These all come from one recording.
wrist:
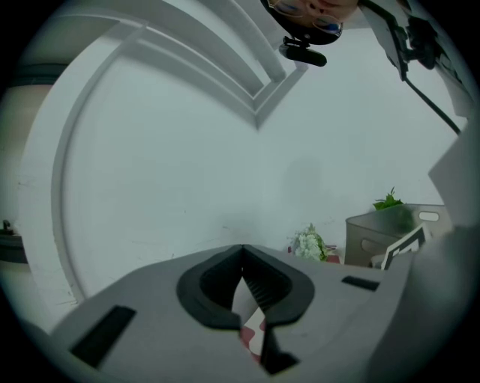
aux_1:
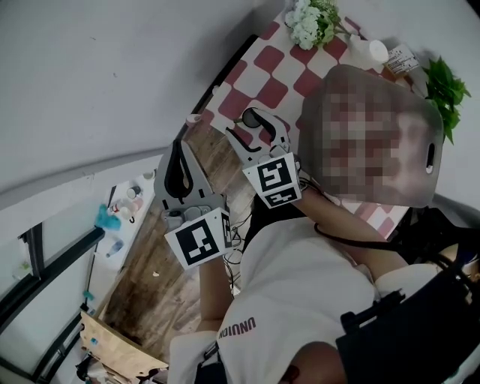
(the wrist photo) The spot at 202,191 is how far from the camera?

Roughly 411 mm.

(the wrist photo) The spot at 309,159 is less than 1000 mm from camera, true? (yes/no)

Yes.

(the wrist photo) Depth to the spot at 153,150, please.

Roughly 280 mm.

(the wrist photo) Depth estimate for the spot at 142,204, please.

Roughly 251 mm.

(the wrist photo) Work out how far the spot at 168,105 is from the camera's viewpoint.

Roughly 306 mm.

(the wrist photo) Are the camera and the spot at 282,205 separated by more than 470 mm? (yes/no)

Yes.

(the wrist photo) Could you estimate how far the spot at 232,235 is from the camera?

Roughly 509 mm.

